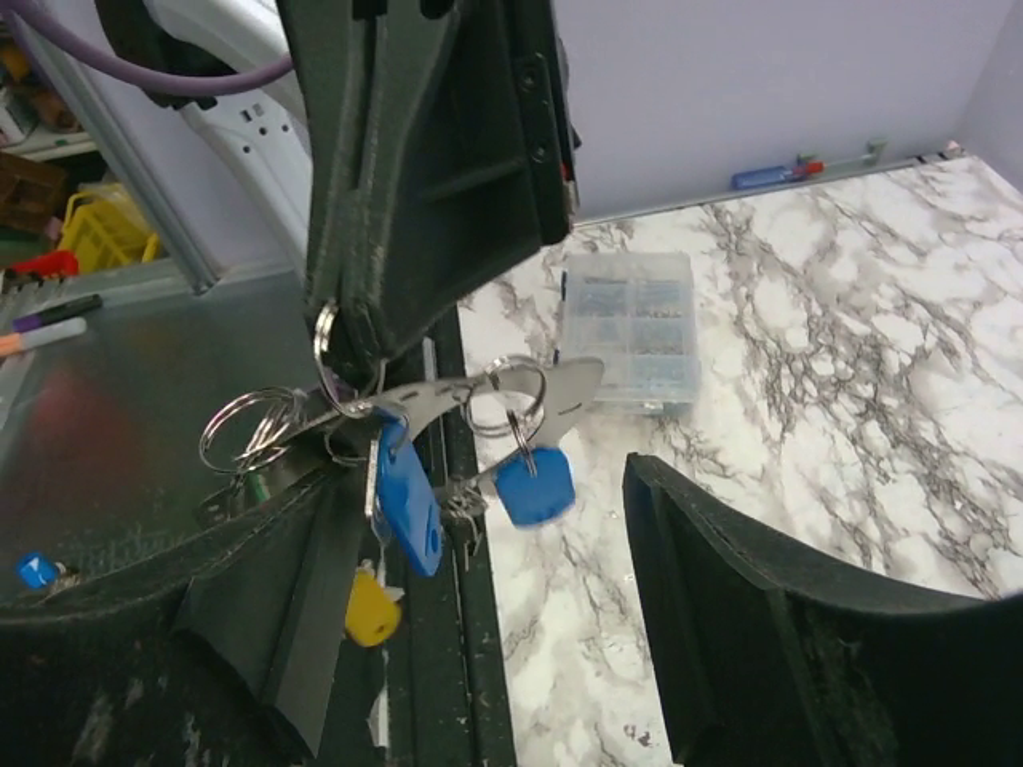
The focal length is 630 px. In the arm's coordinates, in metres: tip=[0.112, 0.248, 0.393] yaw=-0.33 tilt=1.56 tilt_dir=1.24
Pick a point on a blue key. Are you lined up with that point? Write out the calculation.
Blue key: pixel (409, 507)
Where the gripper would land if lowered straight down: (570, 759)
Offset right in the image ~ -0.016 m
Offset up in the image ~ -0.015 m (measured in the arm's xy plane; from this camera angle, the point appears above the landing spot)
Image right, in the arm's axes = (cos(yaw), sin(yaw)) = (cos(-0.33), sin(-0.33)) = (0.946, -0.324)
Image up, in the arm's axes = (-sin(yaw), cos(yaw)) = (0.324, 0.946)
Move = offset right * image right + offset up * image up = -0.016 * (0.946, -0.324) + (-0.015) * (0.324, 0.946) = (-0.020, -0.009) m
Target = tip + move = (0.112, 0.248) + (-0.020, -0.009) = (0.092, 0.239) m
Distance to move = sqrt((-0.020)**2 + (-0.009)**2) = 0.022 m
Lined up (within 0.02 m)? 0.022 >= 0.02, so no
